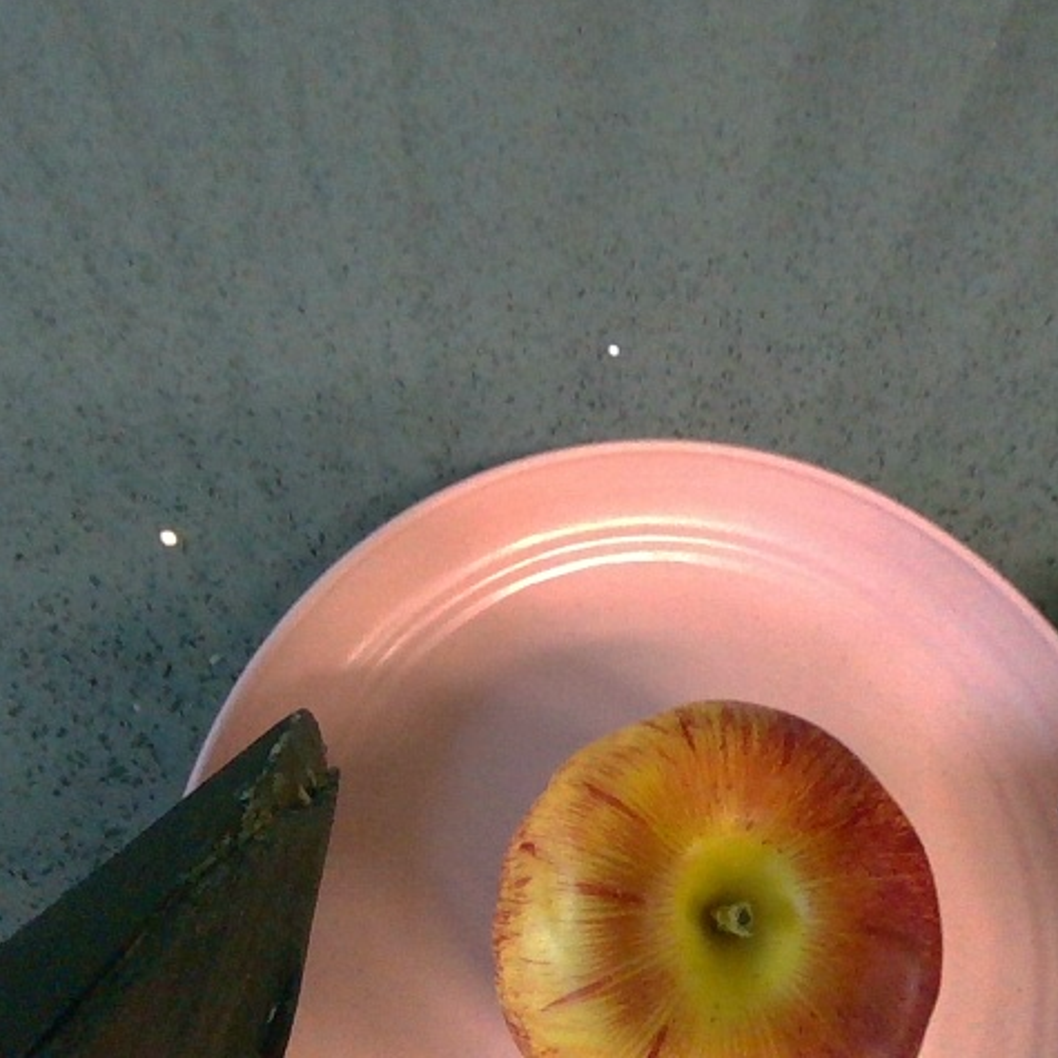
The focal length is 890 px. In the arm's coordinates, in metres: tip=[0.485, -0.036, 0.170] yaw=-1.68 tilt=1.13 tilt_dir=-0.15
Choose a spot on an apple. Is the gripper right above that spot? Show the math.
Apple: at (720, 885)
Going straight down, the gripper lands at: (637, 822)
Gap right in the picture ~ 0.012 m
Gap up in the picture ~ -0.008 m
Picture right, in the arm's axes = (cos(yaw), sin(yaw)) = (cos(-1.68), sin(-1.68)) = (-0.109, -0.994)
Picture up, in the arm's axes = (-sin(yaw), cos(yaw)) = (0.994, -0.109)
Move = gap right * picture right + gap up * picture up = 0.012 * (-0.109, -0.994) + (-0.008) * (0.994, -0.109) = (-0.009, -0.011) m
Goal = tip + move = (0.485, -0.036) + (-0.009, -0.011) = (0.476, -0.047) m
Length of the move = sqrt((-0.009)**2 + (-0.011)**2) = 0.014 m
Lined up (within 0.02 m)? 0.014 < 0.02, so yes
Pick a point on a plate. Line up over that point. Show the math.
Plate: at (586, 589)
Going straight down, the gripper lands at: (637, 822)
Gap right in the picture ~ -0.005 m
Gap up in the picture ~ 0.073 m
Picture right, in the arm's axes = (cos(yaw), sin(yaw)) = (cos(-1.68), sin(-1.68)) = (-0.109, -0.994)
Picture up, in the arm's axes = (-sin(yaw), cos(yaw)) = (0.994, -0.109)
Move = gap right * picture right + gap up * picture up = -0.005 * (-0.109, -0.994) + 0.073 * (0.994, -0.109) = (0.073, -0.003) m
Goal = tip + move = (0.485, -0.036) + (0.073, -0.003) = (0.558, -0.039) m
Length of the move = sqrt(0.073**2 + (-0.003)**2) = 0.073 m
Lined up already (within 0.02 m)? 0.073 >= 0.02, so no
